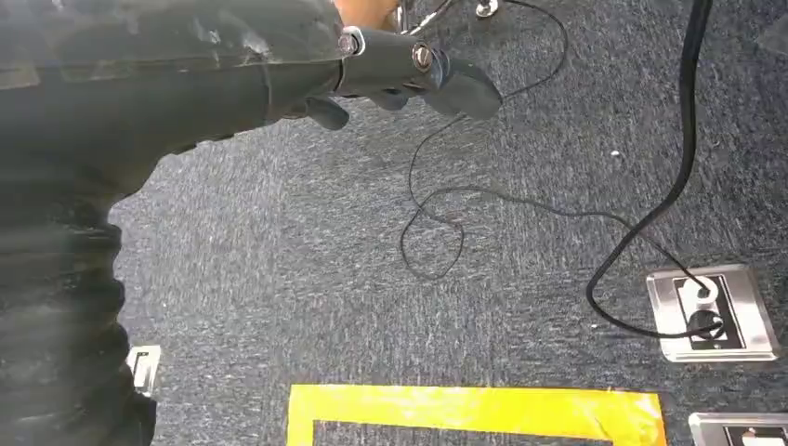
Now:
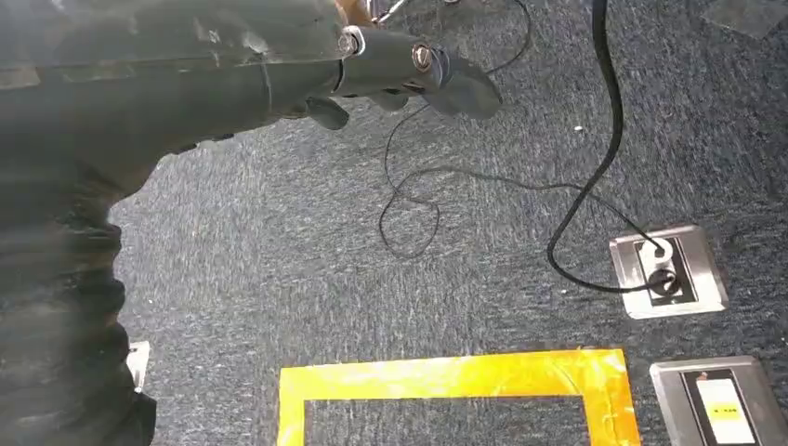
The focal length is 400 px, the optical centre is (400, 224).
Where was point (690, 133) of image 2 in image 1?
[739, 165]
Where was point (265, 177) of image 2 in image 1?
[285, 185]
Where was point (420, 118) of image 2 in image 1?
[447, 134]
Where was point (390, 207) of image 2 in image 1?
[412, 225]
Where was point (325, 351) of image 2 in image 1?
[338, 370]
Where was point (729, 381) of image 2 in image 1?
[781, 440]
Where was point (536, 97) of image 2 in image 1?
[571, 118]
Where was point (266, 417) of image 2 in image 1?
[273, 434]
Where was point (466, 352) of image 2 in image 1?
[487, 383]
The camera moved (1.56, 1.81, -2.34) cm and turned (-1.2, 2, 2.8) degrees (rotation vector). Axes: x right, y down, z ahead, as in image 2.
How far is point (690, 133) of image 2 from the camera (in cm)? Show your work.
Same point in image 1: (739, 165)
Lens distortion: small
Without the rotation = (739, 165) rotated by (1.2, -2, -2.8) degrees = (714, 142)
Disparity in x = 714 − 690 = 24 px
Pixels from centre = 714 − 400 = 314 px
Depth = (focal length × move right − pixels from centre × move ahead) ÷ disparity = (400 × 1.56 − 314 × (-2.34)) ÷ 24 = (624 − (-734.76)) ÷ 24 = 1358.76 ÷ 24 = 56.6 cm
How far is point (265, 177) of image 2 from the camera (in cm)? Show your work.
Same point in image 1: (285, 185)
Lens distortion: small
Without the rotation = (285, 185) rotated by (1.2, -2, -2.8) degrees = (267, 182)
Disparity in y = 182 − 177 = 5 px, too small to triangulate
Depth by eye ≈ 95.0 cm
